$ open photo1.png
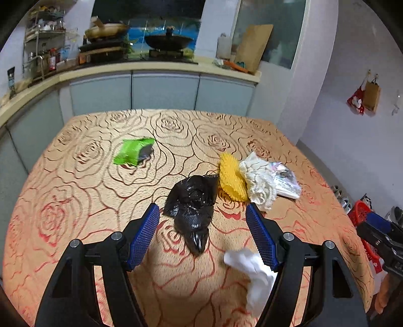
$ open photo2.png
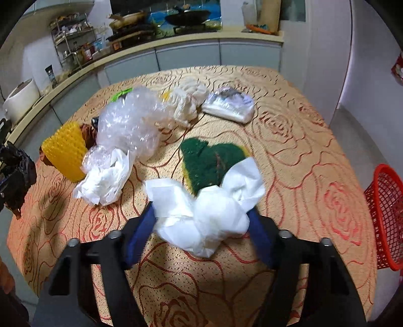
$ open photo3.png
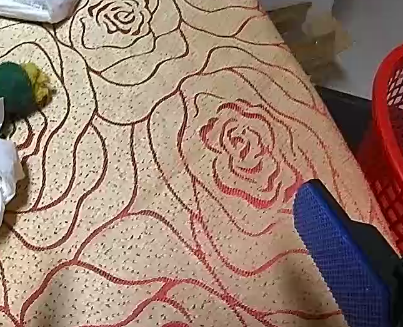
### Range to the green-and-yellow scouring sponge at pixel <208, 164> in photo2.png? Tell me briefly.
Depth: 12.9 cm.

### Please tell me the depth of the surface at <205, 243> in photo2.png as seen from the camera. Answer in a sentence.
I'd estimate 9.8 cm.

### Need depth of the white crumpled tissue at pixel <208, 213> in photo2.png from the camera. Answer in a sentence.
The camera is 9.4 cm from the white crumpled tissue at pixel <208, 213> in photo2.png.

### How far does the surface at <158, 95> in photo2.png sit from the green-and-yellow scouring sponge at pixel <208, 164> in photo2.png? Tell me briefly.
Roughly 9.4 cm in a straight line.

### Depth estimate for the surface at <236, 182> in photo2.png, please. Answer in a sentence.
That's 10.4 cm.

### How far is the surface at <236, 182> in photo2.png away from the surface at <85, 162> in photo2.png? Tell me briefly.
17.0 cm or so.

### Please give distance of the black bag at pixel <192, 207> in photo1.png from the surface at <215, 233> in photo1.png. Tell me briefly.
Approximately 4.7 cm.

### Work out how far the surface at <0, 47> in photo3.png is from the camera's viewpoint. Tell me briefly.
Approximately 24.0 cm.

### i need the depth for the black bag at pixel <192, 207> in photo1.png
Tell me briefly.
Close to 15.9 cm.

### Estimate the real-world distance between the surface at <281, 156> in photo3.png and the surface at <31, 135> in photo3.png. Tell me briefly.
About 14.0 cm.

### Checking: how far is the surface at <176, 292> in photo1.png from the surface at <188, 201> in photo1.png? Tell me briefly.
Approximately 10.0 cm.

